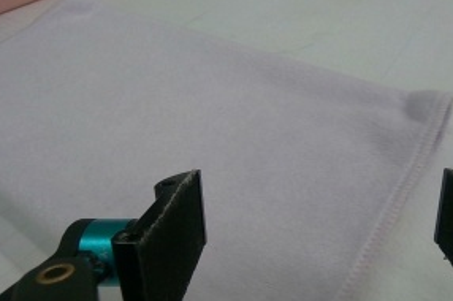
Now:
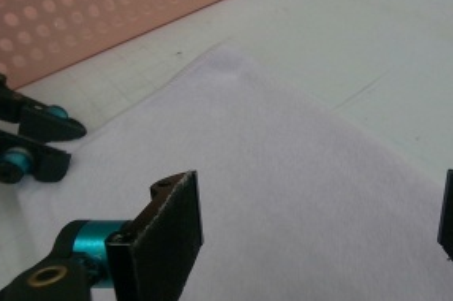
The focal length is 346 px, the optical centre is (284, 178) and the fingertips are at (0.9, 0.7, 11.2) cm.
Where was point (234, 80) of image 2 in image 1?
[88, 17]
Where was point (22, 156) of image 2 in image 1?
out of view
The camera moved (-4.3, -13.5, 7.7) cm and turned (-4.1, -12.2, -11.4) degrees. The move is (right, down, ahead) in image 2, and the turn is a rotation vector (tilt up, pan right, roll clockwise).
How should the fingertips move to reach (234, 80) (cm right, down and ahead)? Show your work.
In image 1: (88, 17)
Lens distortion: small
With the camera's turn undone = (88, 17) rotated by (4.1, 12.2, 11.4) degrees = (205, -27)
Shift in y = -27 - 80 = -107 px
Pixels from centre = -27 - 178 = -205 px
Depth = (focal length * move down - pixels from centre * move ahead) / shift = (346 * (-13.5) - (-205) * 7.7) / (-107) = (-4671 - (-1578.5)) / (-107) = -3092.5 / (-107) = 28.9 cm
Right of the camera = (x - centre x) * depth / focal length = (234 - 284) * 28.9 / 346 = -4.2 cm
Down from the camera = (y - centre y) * depth / focal length = (80 - 178) * 28.9 / 346 = -8.2 cm
Offset = (right, down, depth) - fingertips = (-4.2, -8.2, 28.9) - (0.9, 0.7, 11.2) = (-5.1, -8.9, 17.7) cm
If I closed now, would that point be between the fingertips? no
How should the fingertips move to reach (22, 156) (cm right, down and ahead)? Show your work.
In image 1: out of view, so can't triangulate
Depth by eye ≈ 20.6 cm
Right of the camera ≈ -15.8 cm
Down from the camera ≈ -1.4 cm
Offset = (right, down, depth) - fingertips = (-15.8, -1.4, 20.6) - (0.9, 0.7, 11.2) = (-16.7, -2.1, 9.4) cm
If I closed now, would that point be between the fingertips? no
